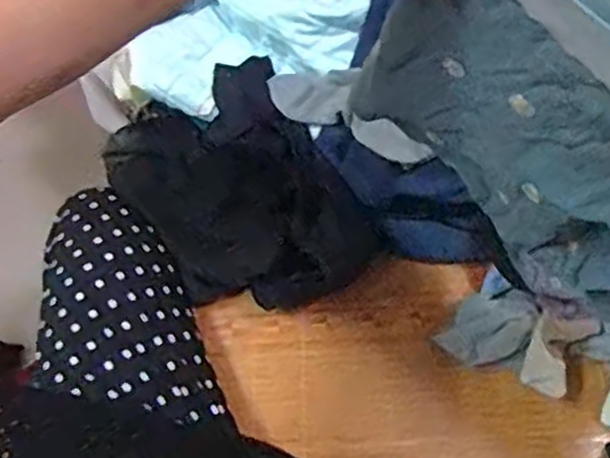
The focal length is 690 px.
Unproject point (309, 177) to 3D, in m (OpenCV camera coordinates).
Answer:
(0.005, -0.052, 0.708)

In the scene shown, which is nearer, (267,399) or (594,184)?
(594,184)

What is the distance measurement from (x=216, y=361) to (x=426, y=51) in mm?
403

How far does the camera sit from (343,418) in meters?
0.69

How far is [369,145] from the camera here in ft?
2.19

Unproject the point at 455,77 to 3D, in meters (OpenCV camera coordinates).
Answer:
(0.100, -0.101, 0.451)

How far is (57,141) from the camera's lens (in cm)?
125.3

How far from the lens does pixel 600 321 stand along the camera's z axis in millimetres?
624

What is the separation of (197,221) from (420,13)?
37.0cm

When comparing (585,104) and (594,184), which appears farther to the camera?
(594,184)

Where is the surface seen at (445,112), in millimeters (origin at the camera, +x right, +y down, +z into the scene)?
(99, -82, 481)

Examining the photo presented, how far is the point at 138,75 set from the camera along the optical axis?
0.72 metres

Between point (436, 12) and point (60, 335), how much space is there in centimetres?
44.1

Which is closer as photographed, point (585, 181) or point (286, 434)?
point (585, 181)

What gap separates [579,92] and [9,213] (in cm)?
113.1

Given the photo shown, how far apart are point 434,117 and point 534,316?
27.3cm

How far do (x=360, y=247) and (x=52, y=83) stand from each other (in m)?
0.41

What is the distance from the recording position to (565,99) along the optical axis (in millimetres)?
374

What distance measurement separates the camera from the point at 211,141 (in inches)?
28.03

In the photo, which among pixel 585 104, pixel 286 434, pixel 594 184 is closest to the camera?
pixel 585 104

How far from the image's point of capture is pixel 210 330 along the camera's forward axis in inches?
28.52

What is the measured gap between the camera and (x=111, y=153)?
0.79m

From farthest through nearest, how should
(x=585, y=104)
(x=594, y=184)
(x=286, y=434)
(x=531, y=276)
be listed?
(x=286, y=434)
(x=531, y=276)
(x=594, y=184)
(x=585, y=104)
